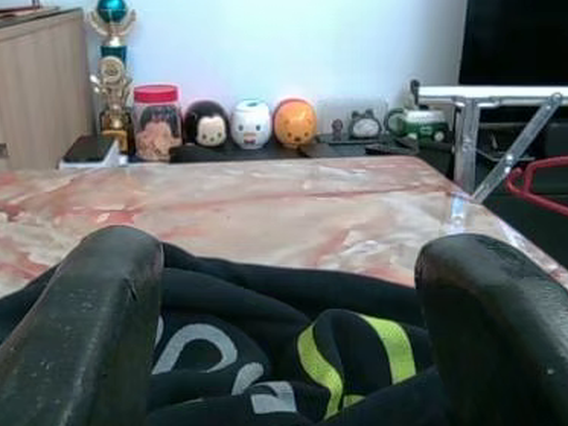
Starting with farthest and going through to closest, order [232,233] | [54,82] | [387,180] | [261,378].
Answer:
1. [54,82]
2. [387,180]
3. [232,233]
4. [261,378]

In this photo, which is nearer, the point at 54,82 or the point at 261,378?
the point at 261,378

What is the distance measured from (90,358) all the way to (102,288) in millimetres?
14

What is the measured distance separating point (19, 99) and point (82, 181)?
1.019 ft

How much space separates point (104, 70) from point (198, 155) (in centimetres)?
30.4

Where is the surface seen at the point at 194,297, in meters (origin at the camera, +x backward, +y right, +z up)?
(-0.195, -0.029, -0.027)

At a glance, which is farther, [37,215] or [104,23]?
[104,23]

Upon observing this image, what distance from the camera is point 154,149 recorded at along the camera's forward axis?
49.82 inches

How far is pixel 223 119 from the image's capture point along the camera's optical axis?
1.39 meters

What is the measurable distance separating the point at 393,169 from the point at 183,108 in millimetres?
804

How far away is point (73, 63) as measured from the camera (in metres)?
1.25

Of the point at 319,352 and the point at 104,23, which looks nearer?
the point at 319,352

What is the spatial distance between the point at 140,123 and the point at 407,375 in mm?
1159

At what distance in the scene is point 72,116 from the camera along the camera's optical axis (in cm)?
121.8

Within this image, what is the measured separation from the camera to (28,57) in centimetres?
97.6

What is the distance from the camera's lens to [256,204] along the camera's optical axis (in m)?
0.64

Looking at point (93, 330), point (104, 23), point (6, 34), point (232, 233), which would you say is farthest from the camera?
point (104, 23)

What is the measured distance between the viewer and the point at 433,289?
9.8 centimetres

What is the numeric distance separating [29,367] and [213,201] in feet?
1.96

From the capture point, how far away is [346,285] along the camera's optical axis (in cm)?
22.2

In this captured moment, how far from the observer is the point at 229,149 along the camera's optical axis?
1.37 m

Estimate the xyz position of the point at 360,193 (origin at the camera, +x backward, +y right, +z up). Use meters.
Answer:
(-0.675, 0.082, 0.020)

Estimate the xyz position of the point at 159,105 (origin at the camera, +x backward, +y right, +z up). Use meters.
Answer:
(-1.259, -0.258, 0.220)
